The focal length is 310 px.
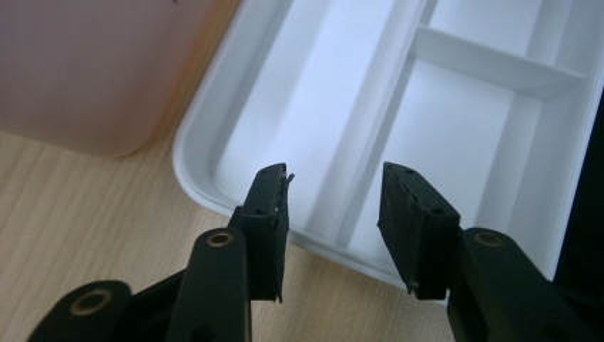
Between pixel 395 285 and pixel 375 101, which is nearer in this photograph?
pixel 395 285

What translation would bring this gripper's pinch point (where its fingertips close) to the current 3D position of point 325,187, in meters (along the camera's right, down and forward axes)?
(0.002, 0.001, 0.040)

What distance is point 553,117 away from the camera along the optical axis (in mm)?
146

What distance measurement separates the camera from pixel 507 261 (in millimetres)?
62

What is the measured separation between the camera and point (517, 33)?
0.163 metres

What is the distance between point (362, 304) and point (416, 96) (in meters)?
0.107

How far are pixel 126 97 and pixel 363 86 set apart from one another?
0.370ft

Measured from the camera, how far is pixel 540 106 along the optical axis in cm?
15.5

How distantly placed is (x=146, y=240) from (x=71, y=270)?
4.0 cm

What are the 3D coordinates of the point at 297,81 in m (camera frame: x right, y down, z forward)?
(-0.003, -0.047, 0.164)

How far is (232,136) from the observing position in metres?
0.160

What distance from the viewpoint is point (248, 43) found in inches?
6.23

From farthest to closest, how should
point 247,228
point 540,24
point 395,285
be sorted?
point 540,24
point 395,285
point 247,228

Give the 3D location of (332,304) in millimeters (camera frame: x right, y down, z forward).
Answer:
(14, 62, 144)

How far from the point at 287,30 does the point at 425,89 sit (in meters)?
0.081

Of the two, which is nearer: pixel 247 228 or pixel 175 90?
pixel 247 228

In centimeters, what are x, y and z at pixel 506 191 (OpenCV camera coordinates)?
(9.9, 1.0, 14.9)

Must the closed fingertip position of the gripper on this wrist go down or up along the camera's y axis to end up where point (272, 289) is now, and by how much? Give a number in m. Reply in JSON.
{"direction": "down", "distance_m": 0.021}

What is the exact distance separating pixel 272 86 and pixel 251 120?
0.022 meters

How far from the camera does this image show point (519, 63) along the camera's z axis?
0.148 meters

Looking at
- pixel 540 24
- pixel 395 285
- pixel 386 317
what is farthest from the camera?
pixel 540 24

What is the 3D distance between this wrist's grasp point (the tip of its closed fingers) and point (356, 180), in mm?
42

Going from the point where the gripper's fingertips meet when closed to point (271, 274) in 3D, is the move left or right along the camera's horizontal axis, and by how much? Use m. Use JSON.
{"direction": "left", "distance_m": 0.017}

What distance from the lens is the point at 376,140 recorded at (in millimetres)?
156

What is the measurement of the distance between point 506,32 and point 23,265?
27.7cm

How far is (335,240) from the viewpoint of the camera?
0.148 m

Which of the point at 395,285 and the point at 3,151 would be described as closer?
the point at 395,285
